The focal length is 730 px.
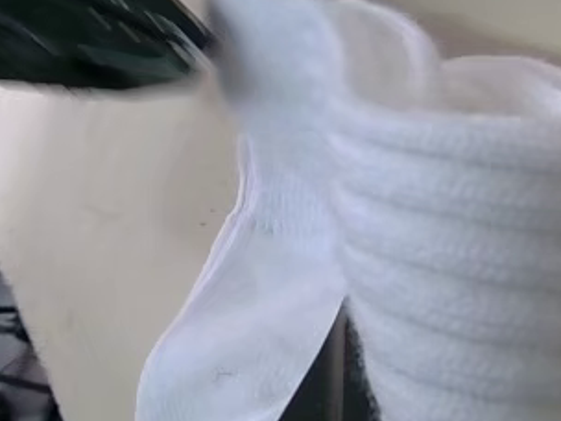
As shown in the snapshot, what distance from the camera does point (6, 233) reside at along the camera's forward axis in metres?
0.323

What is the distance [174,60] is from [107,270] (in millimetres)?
133

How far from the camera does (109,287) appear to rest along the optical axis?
228 mm

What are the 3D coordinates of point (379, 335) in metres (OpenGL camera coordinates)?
(0.008, -0.010, -0.058)

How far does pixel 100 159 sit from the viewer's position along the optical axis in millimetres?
255

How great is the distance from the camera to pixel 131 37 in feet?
0.365

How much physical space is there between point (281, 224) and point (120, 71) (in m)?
0.040

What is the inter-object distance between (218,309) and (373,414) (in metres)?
0.078

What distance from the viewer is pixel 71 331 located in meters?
0.245

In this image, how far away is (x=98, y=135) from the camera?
26.1cm

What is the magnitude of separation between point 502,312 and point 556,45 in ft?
0.228

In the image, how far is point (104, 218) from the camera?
0.798 ft

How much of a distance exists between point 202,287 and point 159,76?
51 millimetres

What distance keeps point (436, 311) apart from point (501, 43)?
0.076 meters

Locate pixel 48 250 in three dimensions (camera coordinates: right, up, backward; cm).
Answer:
(-8.4, -1.5, -27.8)

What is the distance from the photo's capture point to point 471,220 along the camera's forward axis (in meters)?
0.053

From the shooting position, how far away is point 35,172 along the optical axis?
0.308 metres

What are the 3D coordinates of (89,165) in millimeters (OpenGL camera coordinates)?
(-66, 16, -264)
